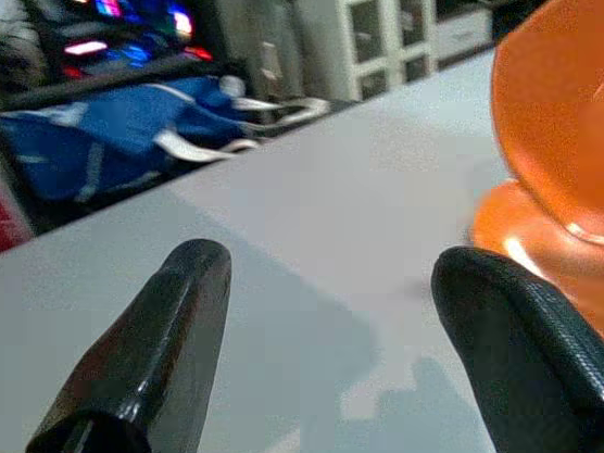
The distance from the camera to the surface at (299, 108) is 34 inches.
Along the camera's viewing axis, the surface at (128, 146) is 26 inches out.
The surface at (108, 339) lies at roughly 3 inches from the camera.
Seen from the camera, the surface at (141, 154) lies at a depth of 26 inches.
The range from the camera to the surface at (480, 300) is 3 inches.
For the surface at (361, 374) versus the surface at (480, 322), closer to the camera is the surface at (480, 322).
The actual distance between the surface at (480, 300) and the surface at (361, 374) is close to 7 inches.
